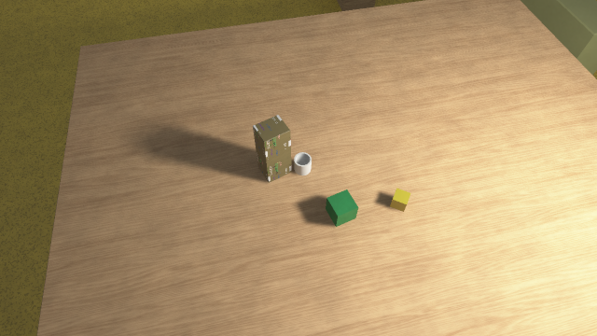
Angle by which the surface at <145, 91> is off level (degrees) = 0
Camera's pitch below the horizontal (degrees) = 55
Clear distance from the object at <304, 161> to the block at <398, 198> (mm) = 184
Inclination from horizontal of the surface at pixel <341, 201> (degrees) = 0
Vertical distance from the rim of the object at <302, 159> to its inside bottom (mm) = 28
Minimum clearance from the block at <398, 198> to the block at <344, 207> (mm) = 78
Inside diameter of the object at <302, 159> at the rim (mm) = 31
